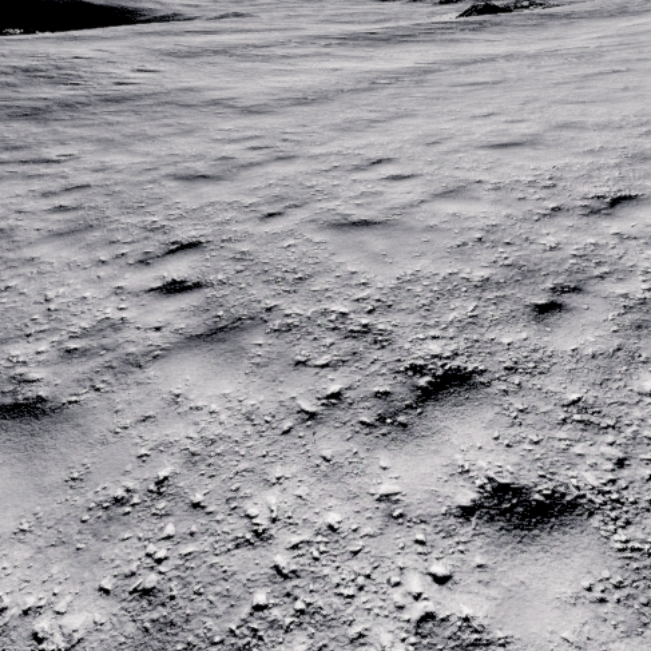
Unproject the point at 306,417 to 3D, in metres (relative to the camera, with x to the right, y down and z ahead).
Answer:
(-0.13, 0.68, 3.29)

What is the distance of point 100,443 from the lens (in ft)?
11.1

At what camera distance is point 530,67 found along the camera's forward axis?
15.5 metres

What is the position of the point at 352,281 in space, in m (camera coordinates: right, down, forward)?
(0.31, -0.49, 4.66)

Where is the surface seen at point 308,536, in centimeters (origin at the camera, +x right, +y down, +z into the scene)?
(-9, 122, 258)

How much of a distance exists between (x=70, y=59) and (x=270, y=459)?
27425 mm

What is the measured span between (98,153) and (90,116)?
4.18m

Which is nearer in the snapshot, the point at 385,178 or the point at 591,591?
the point at 591,591

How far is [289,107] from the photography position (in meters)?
13.1

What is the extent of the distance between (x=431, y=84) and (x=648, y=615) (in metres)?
16.0

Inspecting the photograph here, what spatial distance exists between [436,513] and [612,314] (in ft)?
8.09

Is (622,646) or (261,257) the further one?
(261,257)

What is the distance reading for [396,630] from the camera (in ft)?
7.03

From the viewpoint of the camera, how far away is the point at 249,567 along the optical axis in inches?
99.1

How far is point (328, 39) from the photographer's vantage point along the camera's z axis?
29.5 meters

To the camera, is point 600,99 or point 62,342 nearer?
point 62,342

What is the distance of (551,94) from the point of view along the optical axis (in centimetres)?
1085

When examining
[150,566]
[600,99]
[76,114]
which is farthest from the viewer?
[76,114]

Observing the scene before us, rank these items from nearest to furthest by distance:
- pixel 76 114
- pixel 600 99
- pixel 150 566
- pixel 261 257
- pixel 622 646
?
1. pixel 622 646
2. pixel 150 566
3. pixel 261 257
4. pixel 600 99
5. pixel 76 114

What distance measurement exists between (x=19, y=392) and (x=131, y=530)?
1992 mm

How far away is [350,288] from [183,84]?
17.0m

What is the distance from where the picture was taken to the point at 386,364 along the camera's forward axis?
3.59 metres

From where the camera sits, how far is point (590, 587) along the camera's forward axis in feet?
6.90
